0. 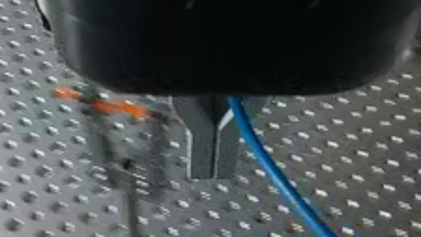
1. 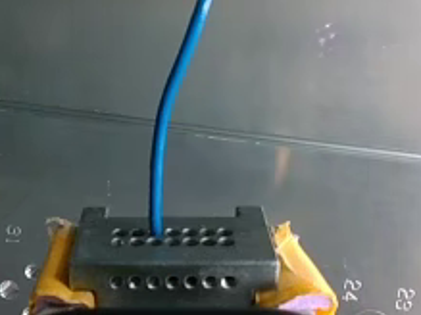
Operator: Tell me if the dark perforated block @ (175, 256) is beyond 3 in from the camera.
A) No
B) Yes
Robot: B
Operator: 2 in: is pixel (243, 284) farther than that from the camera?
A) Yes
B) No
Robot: A
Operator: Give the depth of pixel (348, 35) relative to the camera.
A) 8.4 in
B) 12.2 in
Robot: A
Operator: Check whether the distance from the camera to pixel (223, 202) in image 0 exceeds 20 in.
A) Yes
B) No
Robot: B
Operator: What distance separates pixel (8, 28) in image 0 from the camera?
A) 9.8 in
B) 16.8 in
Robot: B
